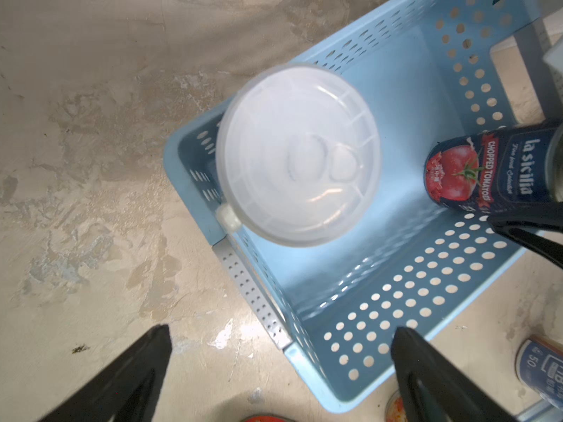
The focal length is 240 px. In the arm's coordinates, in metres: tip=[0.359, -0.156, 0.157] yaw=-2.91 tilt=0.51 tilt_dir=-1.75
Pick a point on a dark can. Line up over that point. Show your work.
Dark can: at (497, 170)
Going straight down, the gripper lands at: (266, 291)
Gap right in the image ≈ 0.197 m
Gap up in the image ≈ 0.076 m
Image right, in the arm's axes = (cos(yaw), sin(yaw)) = (cos(-2.91), sin(-2.91)) = (-0.973, -0.230)
Image up, in the arm's axes = (-sin(yaw), cos(yaw)) = (0.230, -0.973)
Move = gap right × image right + gap up × image up = 0.197 × (-0.973, -0.230) + 0.076 × (0.230, -0.973) = (-0.174, -0.119) m
Goal = tip + move = (0.359, -0.156) + (-0.174, -0.119) = (0.185, -0.275) m
Length of the move = √((-0.174)² + (-0.119)²) = 0.211 m
Lined up before moving (within 0.02 m)? 0.211 ≥ 0.02, so no
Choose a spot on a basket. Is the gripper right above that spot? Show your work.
Basket: at (406, 270)
Going straight down, the gripper lands at: (266, 291)
Gap right in the image ≈ 0.156 m
Gap up in the image ≈ -0.014 m (measured in the arm's xy plane; from this camera angle, the point appears above the landing spot)
Image right, in the arm's axes = (cos(yaw), sin(yaw)) = (cos(-2.91), sin(-2.91)) = (-0.973, -0.230)
Image up, in the arm's axes = (-sin(yaw), cos(yaw)) = (0.230, -0.973)
Move = gap right × image right + gap up × image up = 0.156 × (-0.973, -0.230) + (-0.014) × (0.230, -0.973) = (-0.155, -0.022) m
Goal = tip + move = (0.359, -0.156) + (-0.155, -0.022) = (0.204, -0.178) m
Length of the move = √((-0.155)² + (-0.022)²) = 0.157 m
Lined up (within 0.02 m)? 0.157 ≥ 0.02, so no
